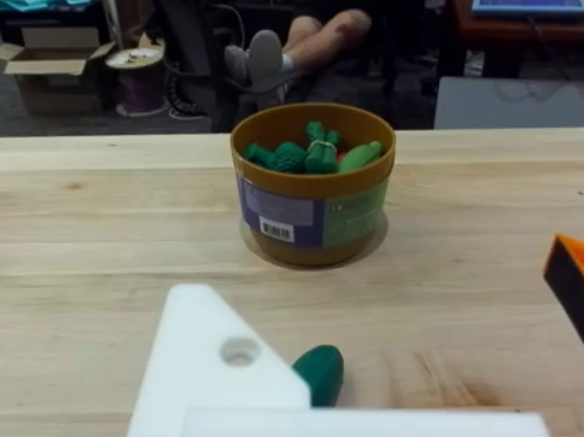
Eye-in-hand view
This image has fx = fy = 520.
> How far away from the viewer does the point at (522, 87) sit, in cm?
151.9 centimetres from the camera.
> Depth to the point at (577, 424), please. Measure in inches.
That's 12.6 inches.
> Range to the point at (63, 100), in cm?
294.4 centimetres.
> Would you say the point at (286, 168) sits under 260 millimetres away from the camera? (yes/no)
no
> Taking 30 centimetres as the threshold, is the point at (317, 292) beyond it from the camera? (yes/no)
yes
